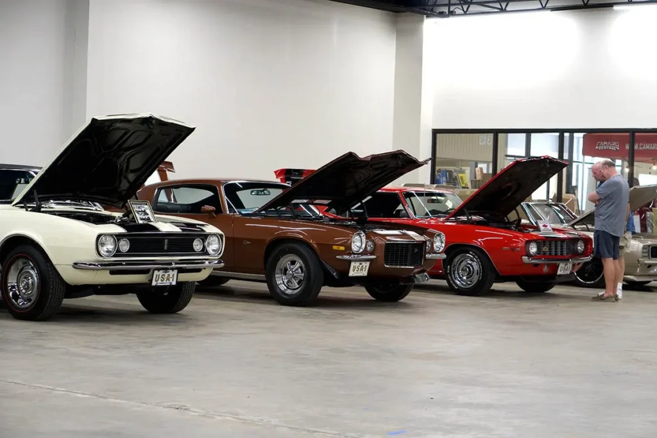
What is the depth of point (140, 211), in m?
8.820
